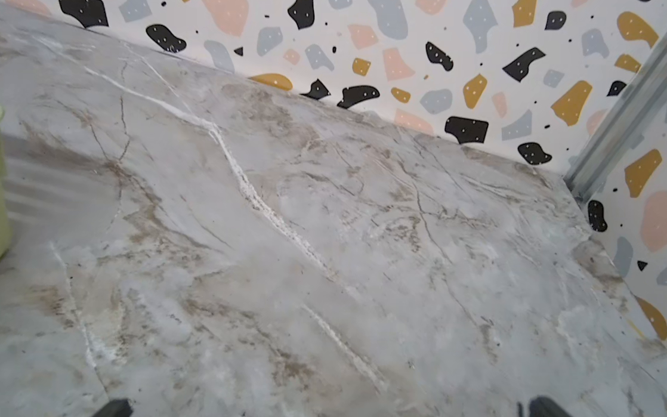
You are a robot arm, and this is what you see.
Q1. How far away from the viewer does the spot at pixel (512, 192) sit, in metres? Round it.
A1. It's 0.44 metres away.

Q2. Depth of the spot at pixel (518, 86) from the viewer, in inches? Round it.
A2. Roughly 19 inches.

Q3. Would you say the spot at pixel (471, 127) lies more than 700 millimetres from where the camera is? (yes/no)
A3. No

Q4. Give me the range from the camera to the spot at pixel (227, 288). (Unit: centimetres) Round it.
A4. Roughly 26 centimetres from the viewpoint.

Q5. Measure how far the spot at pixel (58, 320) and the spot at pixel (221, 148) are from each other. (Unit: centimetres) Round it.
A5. roughly 18 centimetres

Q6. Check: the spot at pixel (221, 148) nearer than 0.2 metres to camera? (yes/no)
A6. No

